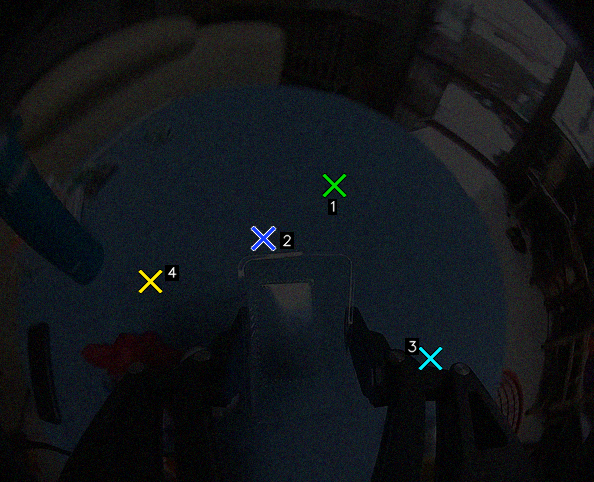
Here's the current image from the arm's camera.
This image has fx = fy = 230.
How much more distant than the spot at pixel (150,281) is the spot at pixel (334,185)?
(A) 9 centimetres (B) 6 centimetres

A

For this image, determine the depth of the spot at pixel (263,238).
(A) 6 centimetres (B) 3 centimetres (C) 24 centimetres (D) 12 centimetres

C

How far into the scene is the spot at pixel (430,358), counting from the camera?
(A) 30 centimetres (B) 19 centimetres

B

